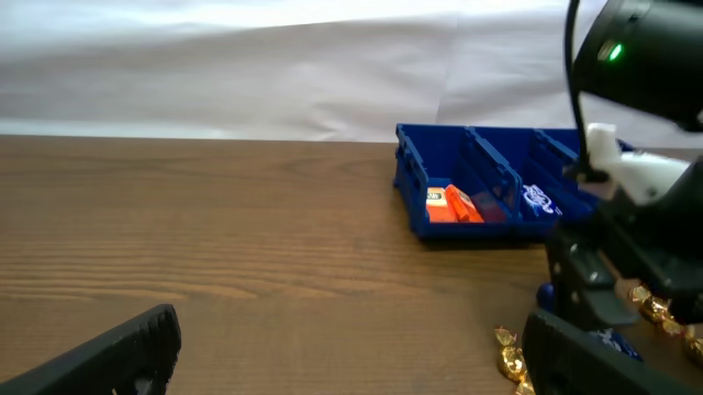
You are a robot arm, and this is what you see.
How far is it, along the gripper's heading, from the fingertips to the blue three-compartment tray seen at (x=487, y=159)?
33.3 cm
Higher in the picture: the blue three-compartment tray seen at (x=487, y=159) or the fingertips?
the blue three-compartment tray seen at (x=487, y=159)
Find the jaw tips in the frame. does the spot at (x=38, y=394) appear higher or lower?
lower
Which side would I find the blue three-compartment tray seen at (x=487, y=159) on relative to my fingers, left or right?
right
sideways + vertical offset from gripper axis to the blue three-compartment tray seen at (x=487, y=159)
right by 14.7 cm; down by 7.2 cm
